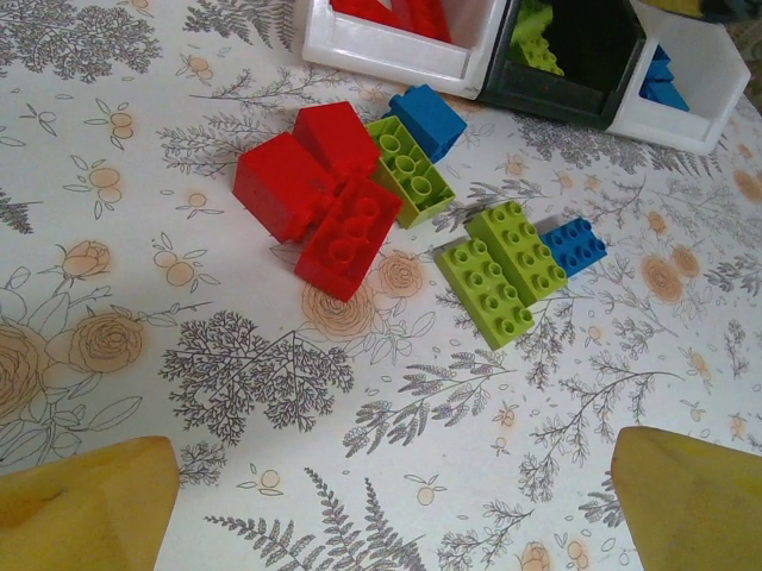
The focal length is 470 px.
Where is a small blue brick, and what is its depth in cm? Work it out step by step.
Position in the image: (575, 244)
Edge pixels: (562, 225), (589, 266)
Span in the image = √((589 - 562)² + (266 - 225)²) = 49 px
Real span ≈ 3.1 cm
Depth = focal length × real span / span in the image = 470 × 3.1 / 49 = 29.7 cm
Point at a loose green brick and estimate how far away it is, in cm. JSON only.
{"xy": [411, 173], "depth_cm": 26.9}
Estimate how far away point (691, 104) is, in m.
0.41
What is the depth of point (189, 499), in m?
0.18
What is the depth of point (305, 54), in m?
0.27
